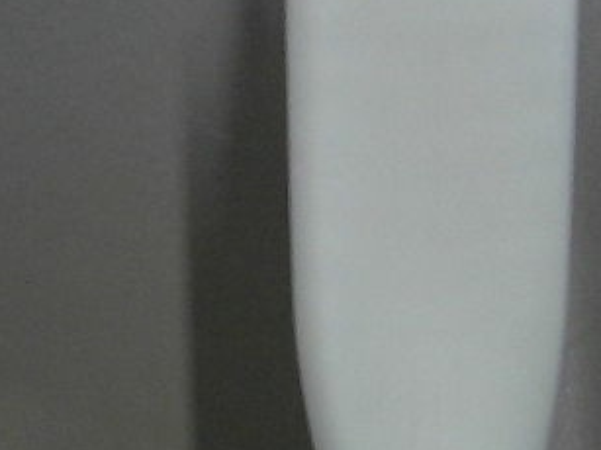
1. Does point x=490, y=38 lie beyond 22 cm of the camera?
No.
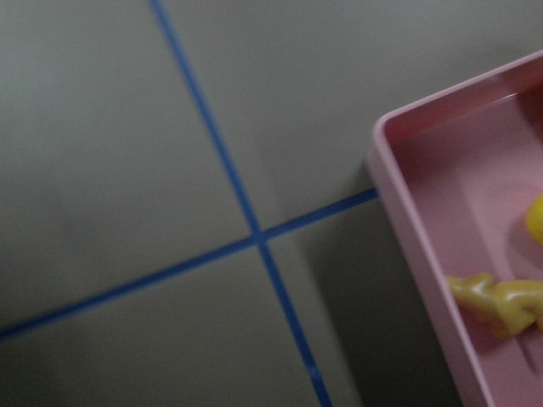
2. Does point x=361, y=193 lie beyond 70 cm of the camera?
No.
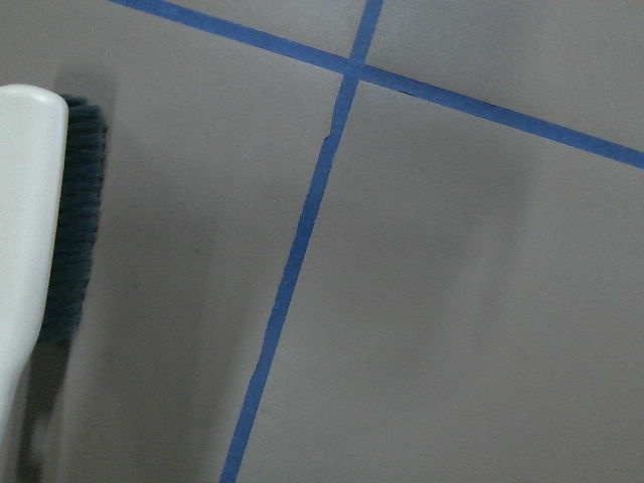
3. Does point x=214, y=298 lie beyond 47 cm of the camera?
No.
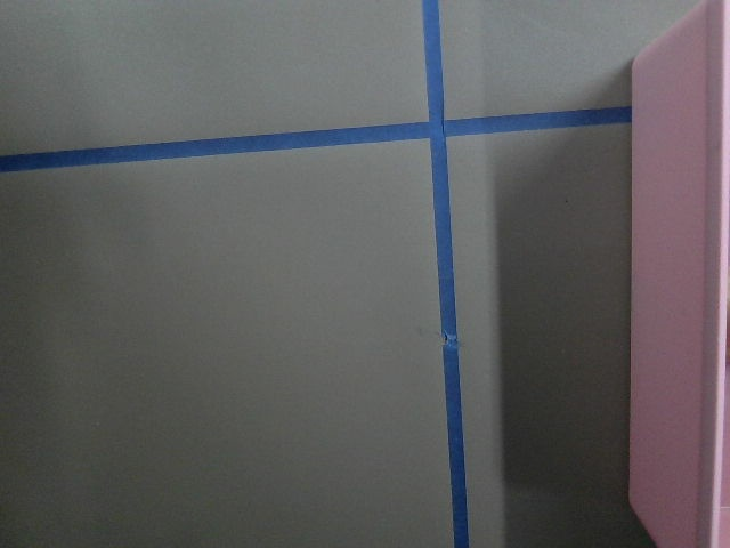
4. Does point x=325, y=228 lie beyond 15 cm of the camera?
Yes.
